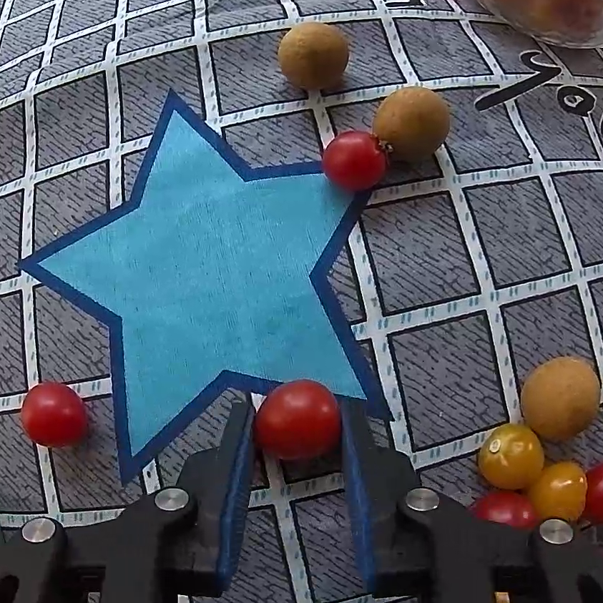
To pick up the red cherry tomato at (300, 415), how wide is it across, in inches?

approx. 0.9 inches

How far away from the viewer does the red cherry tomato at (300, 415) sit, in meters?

approx. 0.112 meters

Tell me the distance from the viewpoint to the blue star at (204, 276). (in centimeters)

approx. 13.9 centimeters

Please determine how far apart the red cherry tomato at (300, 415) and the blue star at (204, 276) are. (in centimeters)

approx. 5.6 centimeters

